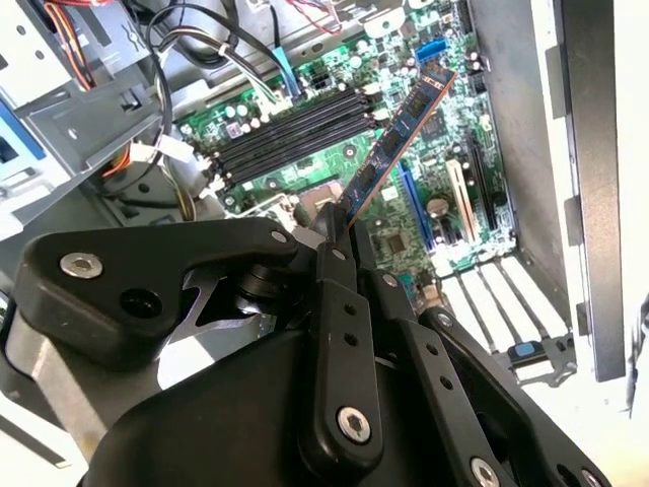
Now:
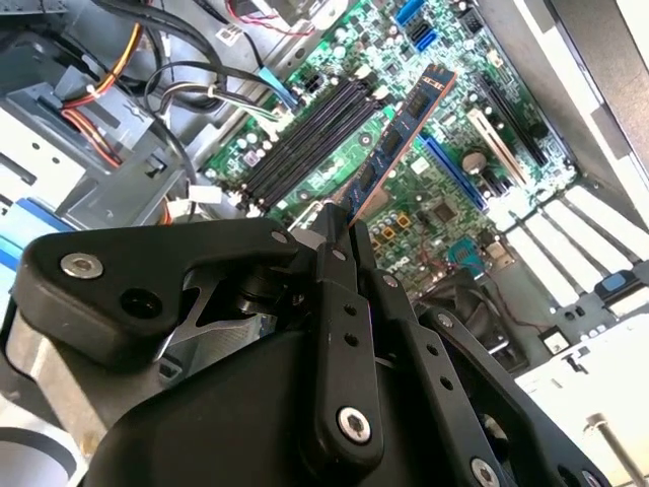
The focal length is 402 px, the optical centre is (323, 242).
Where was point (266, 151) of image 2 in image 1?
[251, 128]
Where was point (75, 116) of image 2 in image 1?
[57, 13]
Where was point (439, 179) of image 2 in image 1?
[402, 211]
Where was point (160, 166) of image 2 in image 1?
[134, 103]
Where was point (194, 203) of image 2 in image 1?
[160, 153]
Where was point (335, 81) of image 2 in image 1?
[342, 87]
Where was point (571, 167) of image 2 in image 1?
[513, 239]
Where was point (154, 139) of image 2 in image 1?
[138, 73]
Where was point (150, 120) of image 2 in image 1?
[146, 52]
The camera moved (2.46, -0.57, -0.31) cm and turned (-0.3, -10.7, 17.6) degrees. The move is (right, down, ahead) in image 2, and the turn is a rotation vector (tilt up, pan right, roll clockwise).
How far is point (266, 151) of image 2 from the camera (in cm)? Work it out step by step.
Same point in image 1: (251, 128)
Lens distortion: small
Without the rotation = (251, 128) rotated by (0.3, 10.7, -17.6) degrees = (295, 144)
Disparity in x = 295 − 266 = 29 px
Pixels from centre = 295 − 323 = -28 px
Depth = (focal length × move right − pixels from centre × move ahead) / disparity = (402 × 2.46 − (-28) × (-0.31)) / 29 = (988.92 − 8.68) / 29 = 980.24 / 29 = 33.8 cm
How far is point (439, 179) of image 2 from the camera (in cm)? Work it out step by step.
Same point in image 1: (402, 211)
Lens distortion: small
Without the rotation = (402, 211) rotated by (0.3, 10.7, -17.6) degrees = (468, 172)
Disparity in x = 468 − 439 = 29 px
Pixels from centre = 468 − 323 = 145 px
Depth = (focal length × move right − pixels from centre × move ahead) / disparity = (402 × 2.46 − 145 × (-0.31)) / 29 = (988.92 − (-44.95)) / 29 = 1033.87 / 29 = 35.7 cm
